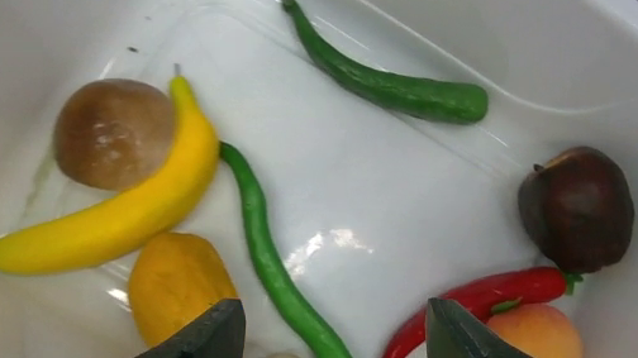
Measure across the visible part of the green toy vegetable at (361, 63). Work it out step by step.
Actual span ≈ 13.9 cm
Edge pixels: (296, 33), (480, 119)
Span in the image = √((480 − 296)² + (119 − 33)²) = 203 px
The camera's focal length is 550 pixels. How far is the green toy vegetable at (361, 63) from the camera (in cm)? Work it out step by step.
Distance from the camera = focal length × actual span ÷ span in the image = 550 × 13.9 ÷ 203 = 37.7 cm
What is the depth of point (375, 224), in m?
0.388
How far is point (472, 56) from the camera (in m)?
0.364
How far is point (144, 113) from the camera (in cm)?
32.1
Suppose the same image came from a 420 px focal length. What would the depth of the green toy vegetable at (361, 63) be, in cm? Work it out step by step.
Distance from the camera = focal length × actual span ÷ span in the image = 420 × 13.9 ÷ 203 = 28.8 cm
